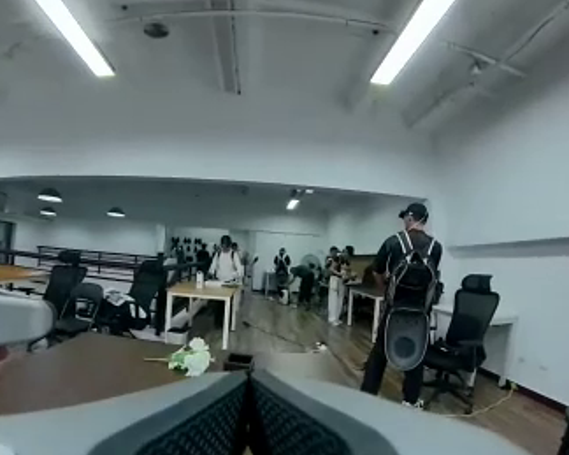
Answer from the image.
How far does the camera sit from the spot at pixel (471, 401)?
220.1 centimetres
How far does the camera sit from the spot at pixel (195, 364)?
104.1 centimetres
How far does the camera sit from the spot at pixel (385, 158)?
437.5 centimetres
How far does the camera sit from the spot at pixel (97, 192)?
528.8 centimetres
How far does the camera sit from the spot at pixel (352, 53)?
329.1 centimetres
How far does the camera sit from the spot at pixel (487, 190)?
329.8 centimetres
